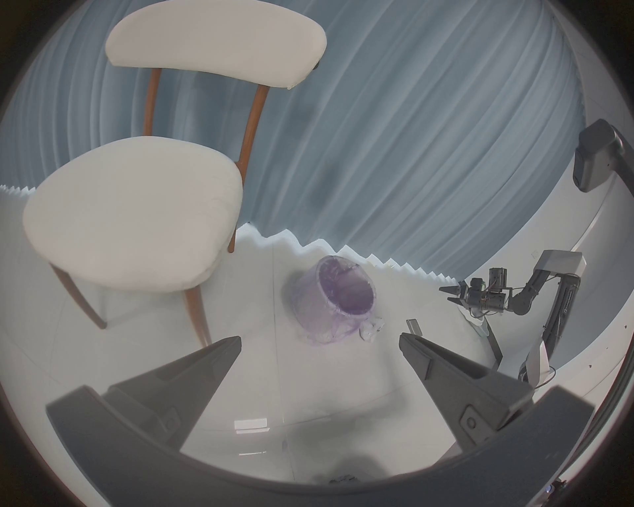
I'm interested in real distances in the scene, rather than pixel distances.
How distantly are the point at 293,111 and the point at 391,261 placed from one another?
1088 millimetres

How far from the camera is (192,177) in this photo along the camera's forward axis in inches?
8.58

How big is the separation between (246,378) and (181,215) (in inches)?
18.65

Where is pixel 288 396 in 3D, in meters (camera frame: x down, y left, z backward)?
(0.433, 0.086, -0.425)

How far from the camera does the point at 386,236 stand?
91.0cm

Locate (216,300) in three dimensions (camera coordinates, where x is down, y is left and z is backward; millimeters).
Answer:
(153, 336, -511)

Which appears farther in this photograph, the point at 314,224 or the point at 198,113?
the point at 314,224

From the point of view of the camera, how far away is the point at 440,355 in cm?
5.3

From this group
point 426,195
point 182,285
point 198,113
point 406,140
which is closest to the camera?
point 182,285

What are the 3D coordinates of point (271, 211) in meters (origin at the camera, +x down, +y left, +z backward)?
(-0.175, 0.184, -0.669)

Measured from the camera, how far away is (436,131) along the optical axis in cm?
51.3

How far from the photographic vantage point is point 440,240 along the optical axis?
1.036m

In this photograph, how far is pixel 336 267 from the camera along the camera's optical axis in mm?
592

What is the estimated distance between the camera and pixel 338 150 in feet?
1.874

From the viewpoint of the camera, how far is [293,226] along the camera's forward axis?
824 millimetres

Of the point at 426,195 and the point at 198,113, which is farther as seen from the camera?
the point at 426,195

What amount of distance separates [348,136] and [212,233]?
0.581 meters

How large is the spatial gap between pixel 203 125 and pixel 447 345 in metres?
1.713

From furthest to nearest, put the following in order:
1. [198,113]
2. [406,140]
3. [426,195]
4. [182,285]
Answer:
[426,195]
[406,140]
[198,113]
[182,285]

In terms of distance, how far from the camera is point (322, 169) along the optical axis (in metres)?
0.632

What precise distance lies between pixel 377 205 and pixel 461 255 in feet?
3.768

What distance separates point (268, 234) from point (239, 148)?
37.9cm
